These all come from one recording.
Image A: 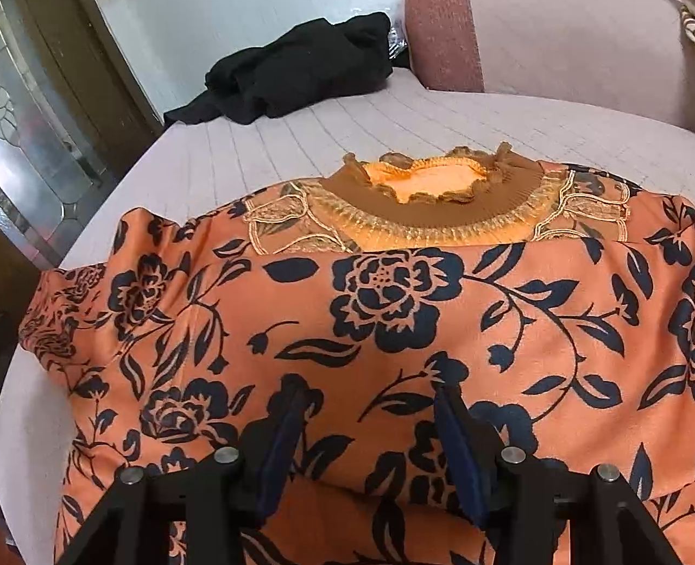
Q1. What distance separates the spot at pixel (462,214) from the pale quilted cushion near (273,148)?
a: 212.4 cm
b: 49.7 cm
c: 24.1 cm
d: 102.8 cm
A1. c

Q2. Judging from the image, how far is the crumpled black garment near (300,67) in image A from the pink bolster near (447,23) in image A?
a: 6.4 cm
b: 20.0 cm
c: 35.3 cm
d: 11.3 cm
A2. b

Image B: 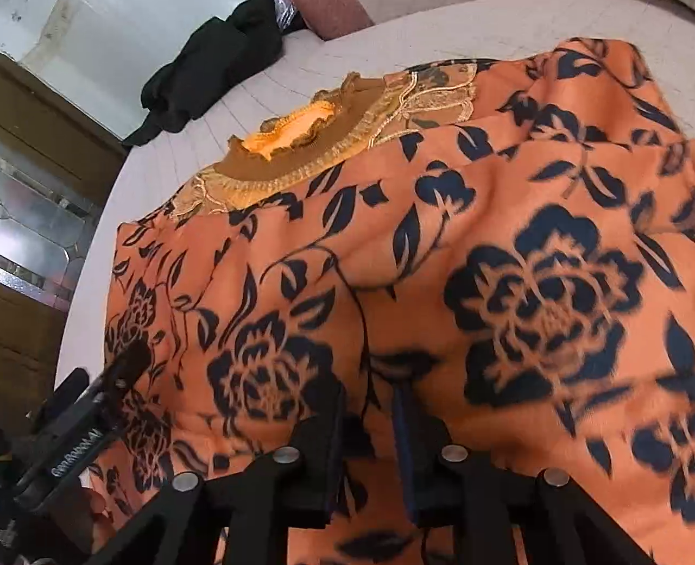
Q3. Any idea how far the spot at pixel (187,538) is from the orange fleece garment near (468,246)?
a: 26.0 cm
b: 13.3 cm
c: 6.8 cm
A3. b

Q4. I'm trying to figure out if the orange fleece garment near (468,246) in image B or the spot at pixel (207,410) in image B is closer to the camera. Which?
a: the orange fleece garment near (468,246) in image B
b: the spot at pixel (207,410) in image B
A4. a

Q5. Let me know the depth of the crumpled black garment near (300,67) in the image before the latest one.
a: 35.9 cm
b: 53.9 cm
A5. a

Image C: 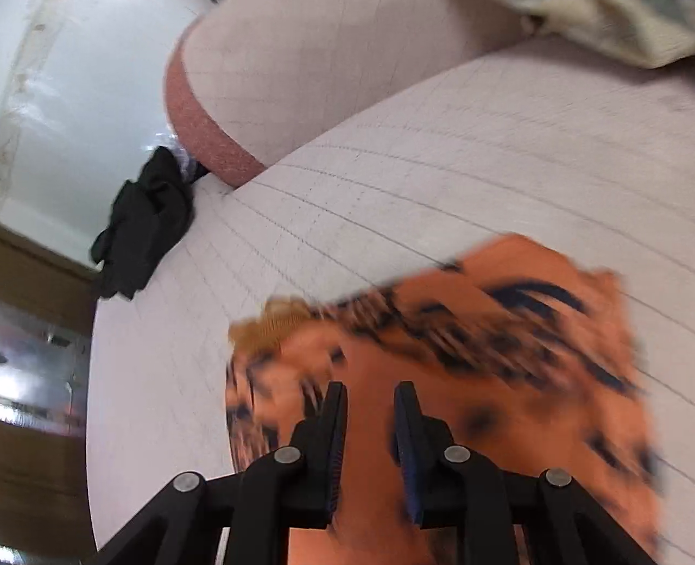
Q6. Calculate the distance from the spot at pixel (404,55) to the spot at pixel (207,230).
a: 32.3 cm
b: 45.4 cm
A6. a

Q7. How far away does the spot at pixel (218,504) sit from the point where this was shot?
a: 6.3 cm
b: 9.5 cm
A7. a

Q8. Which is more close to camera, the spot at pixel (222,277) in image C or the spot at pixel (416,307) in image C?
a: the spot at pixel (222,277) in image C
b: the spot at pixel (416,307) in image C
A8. b

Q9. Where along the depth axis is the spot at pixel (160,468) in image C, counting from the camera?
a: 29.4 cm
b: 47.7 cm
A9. a

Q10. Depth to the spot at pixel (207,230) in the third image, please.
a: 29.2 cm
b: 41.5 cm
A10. b

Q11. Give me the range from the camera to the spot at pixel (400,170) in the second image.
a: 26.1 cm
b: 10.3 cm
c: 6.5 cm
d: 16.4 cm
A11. d

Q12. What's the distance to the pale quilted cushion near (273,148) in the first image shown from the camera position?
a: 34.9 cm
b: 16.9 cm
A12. a

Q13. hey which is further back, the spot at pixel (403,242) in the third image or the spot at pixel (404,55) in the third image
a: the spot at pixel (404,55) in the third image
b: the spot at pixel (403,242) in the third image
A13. a

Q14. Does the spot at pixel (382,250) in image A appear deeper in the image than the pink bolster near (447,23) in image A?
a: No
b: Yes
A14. a

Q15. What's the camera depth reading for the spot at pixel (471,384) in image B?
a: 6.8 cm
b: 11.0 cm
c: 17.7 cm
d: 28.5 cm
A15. b

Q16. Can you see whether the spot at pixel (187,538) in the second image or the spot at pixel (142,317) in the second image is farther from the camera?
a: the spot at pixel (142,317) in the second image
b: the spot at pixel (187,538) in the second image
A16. a

